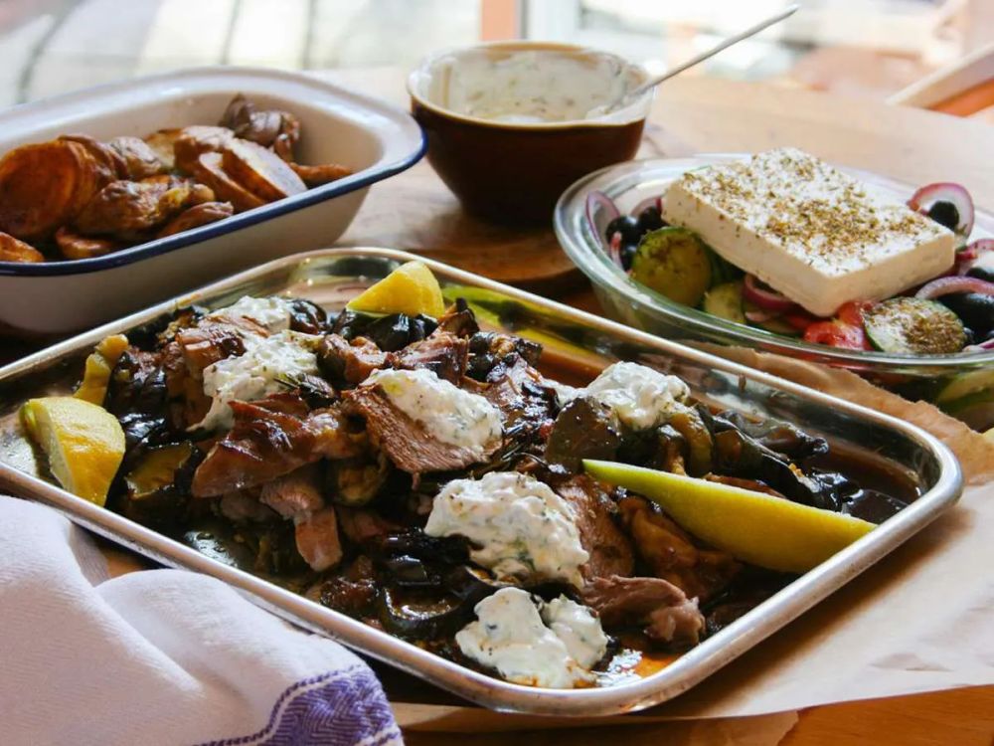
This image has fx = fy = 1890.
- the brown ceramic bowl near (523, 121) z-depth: 83.0 cm
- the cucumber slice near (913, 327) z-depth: 69.9 cm
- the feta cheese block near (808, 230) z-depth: 73.6 cm
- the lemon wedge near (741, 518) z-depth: 56.7 cm
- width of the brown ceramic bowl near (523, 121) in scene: 9.7 cm
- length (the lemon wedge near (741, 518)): 8.2 cm
